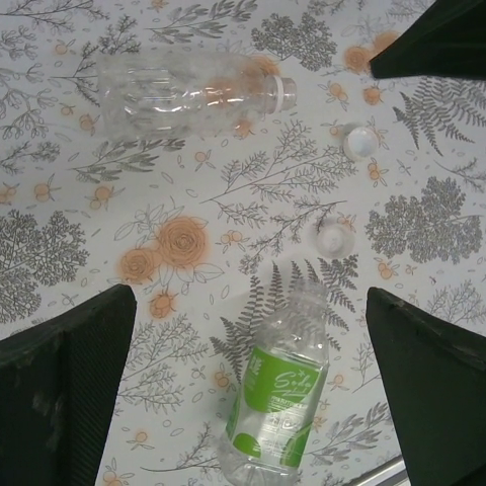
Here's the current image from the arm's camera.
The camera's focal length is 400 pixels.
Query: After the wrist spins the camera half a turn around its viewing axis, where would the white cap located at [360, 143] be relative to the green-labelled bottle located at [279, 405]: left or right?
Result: left
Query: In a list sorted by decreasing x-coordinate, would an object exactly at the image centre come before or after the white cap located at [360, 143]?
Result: after
